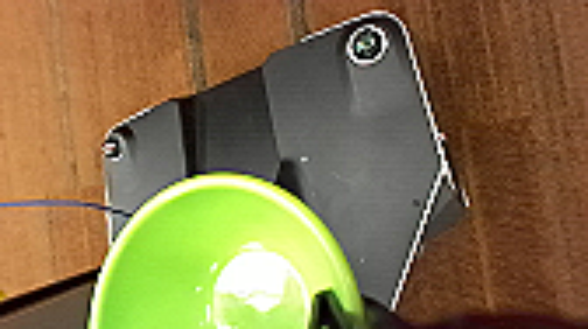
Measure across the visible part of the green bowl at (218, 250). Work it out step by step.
Physical span ≈ 10.9 cm
Edges: (110, 250), (341, 250)
Span in the image = 341 - 110 = 231 px
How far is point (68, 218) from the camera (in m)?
1.18
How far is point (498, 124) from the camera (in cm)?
62.1
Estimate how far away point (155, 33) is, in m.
0.97
